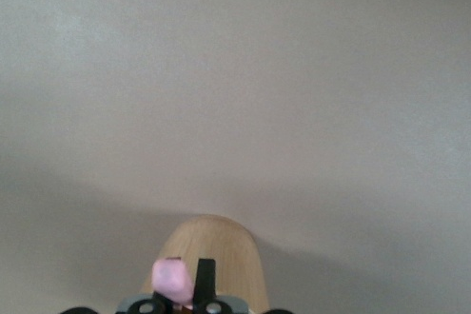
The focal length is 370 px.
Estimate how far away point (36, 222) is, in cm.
30.4
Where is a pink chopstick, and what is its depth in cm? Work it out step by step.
Location: (171, 278)
Opposite edges: (151, 282), (192, 282)
Apparent span = 192 - 151 = 41 px
Physical span ≈ 1.5 cm
Distance from the camera = focal length · physical span / apparent span = 370 · 1.5 / 41 = 13.5 cm
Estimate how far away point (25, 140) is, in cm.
29.6
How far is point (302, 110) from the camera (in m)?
0.284
